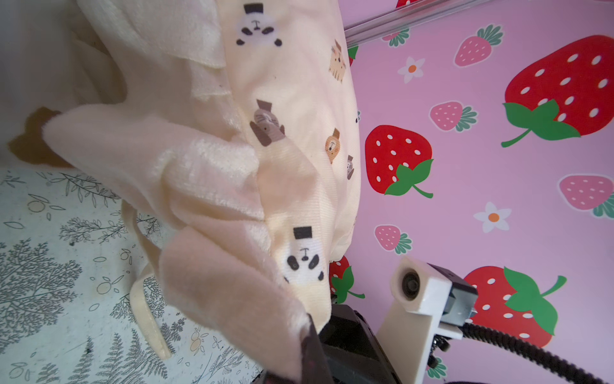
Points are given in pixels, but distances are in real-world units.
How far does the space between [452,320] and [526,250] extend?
483 mm

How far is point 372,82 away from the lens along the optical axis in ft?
1.986

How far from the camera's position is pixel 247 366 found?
32.4 cm

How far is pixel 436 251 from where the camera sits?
1.726 ft

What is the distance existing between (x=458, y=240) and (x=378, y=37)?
544 millimetres

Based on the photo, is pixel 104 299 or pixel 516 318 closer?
pixel 104 299

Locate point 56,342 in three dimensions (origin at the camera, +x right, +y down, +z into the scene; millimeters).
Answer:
(-174, 95, 152)

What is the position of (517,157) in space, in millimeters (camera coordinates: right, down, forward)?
(462, -83, 456)

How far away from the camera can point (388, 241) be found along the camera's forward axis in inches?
22.93

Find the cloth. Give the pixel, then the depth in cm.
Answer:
(298,132), 14.9 cm

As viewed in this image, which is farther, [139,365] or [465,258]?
[465,258]

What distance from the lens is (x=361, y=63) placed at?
0.622 metres

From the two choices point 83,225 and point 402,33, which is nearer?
point 83,225

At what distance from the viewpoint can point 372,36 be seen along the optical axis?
597 mm

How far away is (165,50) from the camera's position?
0.104 meters

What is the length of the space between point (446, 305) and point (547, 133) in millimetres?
535

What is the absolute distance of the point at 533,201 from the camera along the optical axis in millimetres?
443

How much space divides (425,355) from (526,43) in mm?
647
